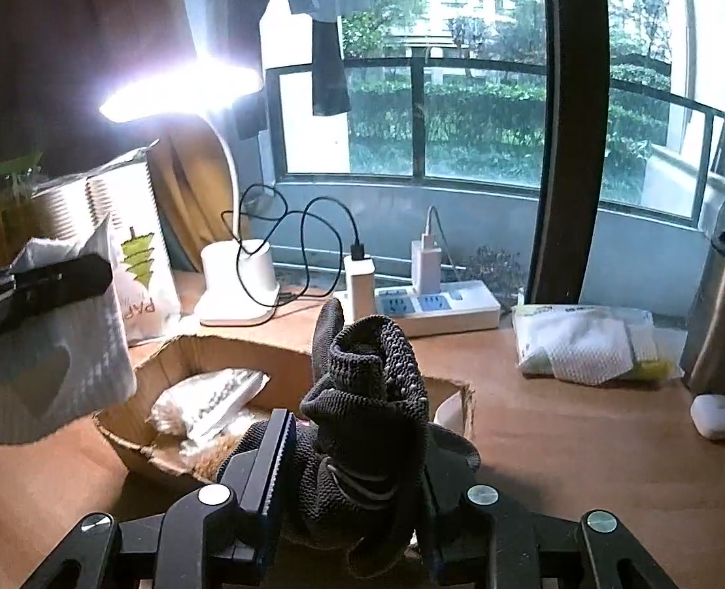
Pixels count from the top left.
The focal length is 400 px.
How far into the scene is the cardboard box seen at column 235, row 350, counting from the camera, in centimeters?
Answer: 33 centimetres
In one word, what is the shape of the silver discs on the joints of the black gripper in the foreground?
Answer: Round
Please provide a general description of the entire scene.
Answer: A gripper holds a dark knitted item above a wooden table, in front of an open cardboard box containing plastic-wrapped contents. A desk lamp, a power strip with cables and several packages stand around the box, while another gripper at the left holds a pale textured sheet. Behind the table, large windows look out onto green hedges.
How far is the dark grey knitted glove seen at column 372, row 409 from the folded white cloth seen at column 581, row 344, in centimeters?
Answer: 35 centimetres
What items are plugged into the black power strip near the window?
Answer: The power strip near the window is white rather than black, and charger-like plugs with cables are connected to it.
